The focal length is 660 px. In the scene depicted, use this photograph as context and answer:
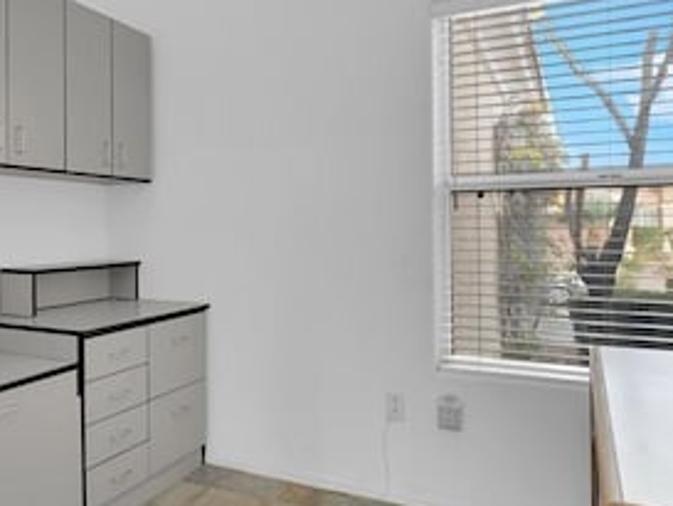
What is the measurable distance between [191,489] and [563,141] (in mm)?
2180

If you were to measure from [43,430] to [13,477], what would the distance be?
192mm

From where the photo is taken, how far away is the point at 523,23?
2.85 metres

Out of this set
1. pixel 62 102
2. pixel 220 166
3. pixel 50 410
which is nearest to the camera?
pixel 50 410

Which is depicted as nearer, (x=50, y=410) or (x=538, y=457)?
(x=50, y=410)

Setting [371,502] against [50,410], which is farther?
[371,502]

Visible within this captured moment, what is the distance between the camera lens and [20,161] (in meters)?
2.44

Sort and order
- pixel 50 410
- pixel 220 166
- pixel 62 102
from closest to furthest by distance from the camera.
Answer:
pixel 50 410
pixel 62 102
pixel 220 166

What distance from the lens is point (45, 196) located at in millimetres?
3019

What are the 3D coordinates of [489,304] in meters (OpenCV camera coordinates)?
(0.59, 0.21, 2.96)

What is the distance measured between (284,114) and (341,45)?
0.40 metres

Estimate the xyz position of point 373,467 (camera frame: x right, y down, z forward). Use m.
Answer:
(0.13, 0.95, 3.09)

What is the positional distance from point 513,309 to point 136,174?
6.00 ft

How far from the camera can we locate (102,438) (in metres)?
2.54

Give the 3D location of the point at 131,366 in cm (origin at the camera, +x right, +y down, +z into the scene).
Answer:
(-88, 48, 272)

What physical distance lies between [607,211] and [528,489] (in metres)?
1.13

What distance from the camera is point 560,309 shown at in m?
2.86

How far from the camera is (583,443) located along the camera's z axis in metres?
2.82

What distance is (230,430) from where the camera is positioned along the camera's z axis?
3.32m

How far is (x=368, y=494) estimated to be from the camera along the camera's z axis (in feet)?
10.2

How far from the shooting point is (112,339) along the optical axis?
2.58 meters

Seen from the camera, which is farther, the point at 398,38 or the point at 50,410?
the point at 398,38

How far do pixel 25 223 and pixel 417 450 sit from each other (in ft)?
6.66
